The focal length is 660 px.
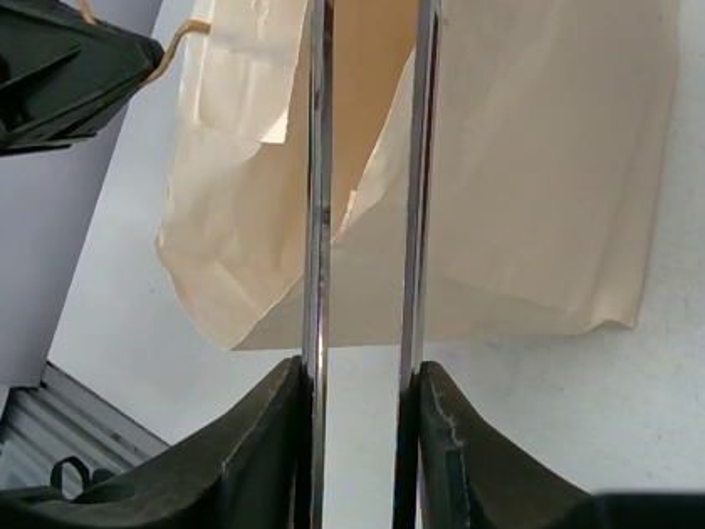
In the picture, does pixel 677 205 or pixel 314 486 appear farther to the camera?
pixel 677 205

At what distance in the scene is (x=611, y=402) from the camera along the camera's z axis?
426 mm

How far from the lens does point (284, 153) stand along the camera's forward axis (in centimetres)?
29.8

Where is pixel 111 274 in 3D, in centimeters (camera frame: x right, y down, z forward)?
(-28.3, 1.3, 79.0)

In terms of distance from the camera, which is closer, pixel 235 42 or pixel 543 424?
pixel 235 42

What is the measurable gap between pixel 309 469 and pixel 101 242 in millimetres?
747

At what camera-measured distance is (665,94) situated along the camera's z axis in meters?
0.407

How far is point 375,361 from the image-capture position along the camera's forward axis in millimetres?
545

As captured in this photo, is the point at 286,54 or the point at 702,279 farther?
the point at 702,279

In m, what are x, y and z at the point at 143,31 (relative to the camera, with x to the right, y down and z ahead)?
(-0.266, -0.298, 0.873)

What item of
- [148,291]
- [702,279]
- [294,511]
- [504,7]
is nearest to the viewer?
[294,511]

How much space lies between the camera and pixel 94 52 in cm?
31.0

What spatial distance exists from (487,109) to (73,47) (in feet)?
0.645

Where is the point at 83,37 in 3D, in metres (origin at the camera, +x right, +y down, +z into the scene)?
(-0.122, -0.102, 0.310)

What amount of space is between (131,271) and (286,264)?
0.517 meters

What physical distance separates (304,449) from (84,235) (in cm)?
81.9

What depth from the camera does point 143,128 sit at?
0.808 meters

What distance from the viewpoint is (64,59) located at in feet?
1.027

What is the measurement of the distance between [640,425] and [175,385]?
46.0cm

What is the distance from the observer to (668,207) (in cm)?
42.9

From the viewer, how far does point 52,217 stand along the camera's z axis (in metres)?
0.836

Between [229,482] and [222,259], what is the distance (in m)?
0.198

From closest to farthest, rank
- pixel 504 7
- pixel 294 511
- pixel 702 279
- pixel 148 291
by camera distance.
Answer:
pixel 294 511 → pixel 504 7 → pixel 702 279 → pixel 148 291
